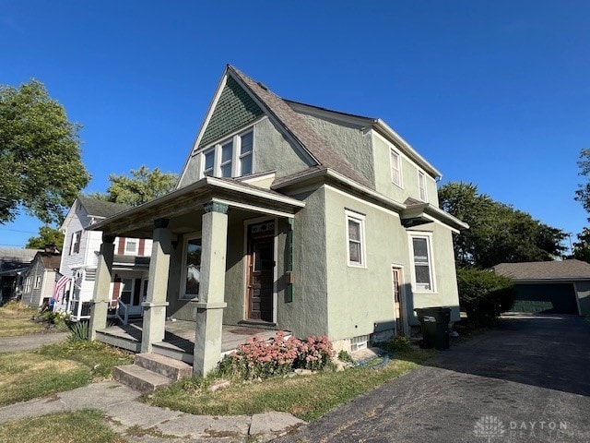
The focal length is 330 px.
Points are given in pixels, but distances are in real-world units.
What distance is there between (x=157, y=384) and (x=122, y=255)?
682 inches

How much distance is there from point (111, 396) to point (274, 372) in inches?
105

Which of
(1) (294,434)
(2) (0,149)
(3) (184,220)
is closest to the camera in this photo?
(1) (294,434)

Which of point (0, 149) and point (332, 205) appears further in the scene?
point (0, 149)

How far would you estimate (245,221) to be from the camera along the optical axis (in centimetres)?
902

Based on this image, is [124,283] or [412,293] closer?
[412,293]

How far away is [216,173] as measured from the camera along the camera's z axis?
1145 centimetres

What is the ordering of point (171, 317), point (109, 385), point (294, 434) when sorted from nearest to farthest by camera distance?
point (294, 434) → point (109, 385) → point (171, 317)

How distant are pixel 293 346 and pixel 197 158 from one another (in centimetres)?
870

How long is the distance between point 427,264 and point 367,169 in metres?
4.03

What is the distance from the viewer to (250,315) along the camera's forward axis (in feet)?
28.0

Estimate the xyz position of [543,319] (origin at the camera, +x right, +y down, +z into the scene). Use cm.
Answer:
(1541, 609, 2031)

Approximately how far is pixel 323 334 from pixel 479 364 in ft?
11.8

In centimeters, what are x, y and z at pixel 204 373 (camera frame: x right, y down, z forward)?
(-152, 253, 547)

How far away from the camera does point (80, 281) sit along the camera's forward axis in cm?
1830

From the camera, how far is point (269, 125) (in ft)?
32.2

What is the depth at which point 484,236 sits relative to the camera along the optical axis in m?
34.8

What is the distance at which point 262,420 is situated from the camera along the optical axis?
13.4 ft

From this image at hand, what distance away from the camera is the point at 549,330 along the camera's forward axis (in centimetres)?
1366

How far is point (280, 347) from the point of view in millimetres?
6238

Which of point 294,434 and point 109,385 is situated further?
point 109,385

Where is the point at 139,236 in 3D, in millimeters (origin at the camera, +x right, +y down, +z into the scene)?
(-5376, 526, 11336)

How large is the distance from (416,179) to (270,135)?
6.08 m
